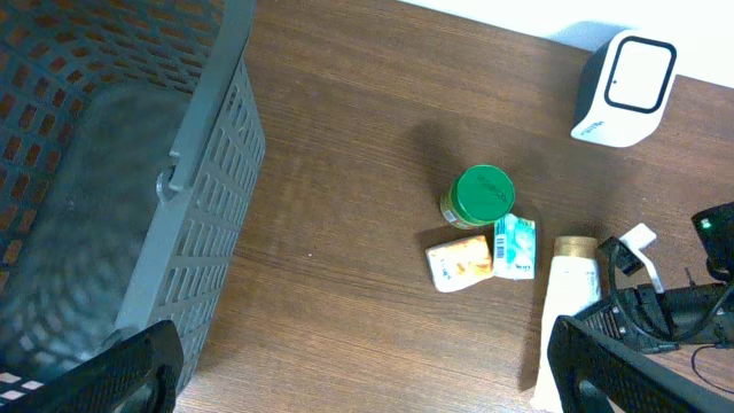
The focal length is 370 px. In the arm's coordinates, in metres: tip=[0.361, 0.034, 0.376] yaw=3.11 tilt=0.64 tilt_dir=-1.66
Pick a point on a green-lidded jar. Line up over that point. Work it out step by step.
Green-lidded jar: pixel (477, 201)
Where the gripper would land: (352, 289)
Offset right in the image ≈ 0.138 m
Offset up in the image ≈ 0.101 m
Image right, in the arm's axes = (cos(yaw), sin(yaw)) = (cos(3.11), sin(3.11)) = (-1.000, 0.032)
Image up, in the arm's axes = (-sin(yaw), cos(yaw)) = (-0.032, -1.000)
Move = offset right × image right + offset up × image up = 0.138 × (-1.000, 0.032) + 0.101 × (-0.032, -1.000) = (-0.141, -0.097) m
Target = tip + move = (0.361, 0.034) + (-0.141, -0.097) = (0.220, -0.063) m
Length of the move = √((-0.141)² + (-0.097)²) = 0.171 m
Lined up to begin with (within 0.02 m)? 0.171 ≥ 0.02, so no
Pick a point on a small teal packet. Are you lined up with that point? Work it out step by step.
Small teal packet: pixel (513, 263)
Where the gripper would land: (352, 289)
Offset right in the image ≈ 0.195 m
Offset up in the image ≈ 0.034 m
Image right, in the arm's axes = (cos(yaw), sin(yaw)) = (cos(3.11), sin(3.11)) = (-1.000, 0.032)
Image up, in the arm's axes = (-sin(yaw), cos(yaw)) = (-0.032, -1.000)
Move = offset right × image right + offset up × image up = 0.195 × (-1.000, 0.032) + 0.034 × (-0.032, -1.000) = (-0.196, -0.028) m
Target = tip + move = (0.361, 0.034) + (-0.196, -0.028) = (0.165, 0.006) m
Length of the move = √((-0.196)² + (-0.028)²) = 0.198 m
Lined up (within 0.02 m)? 0.198 ≥ 0.02, so no
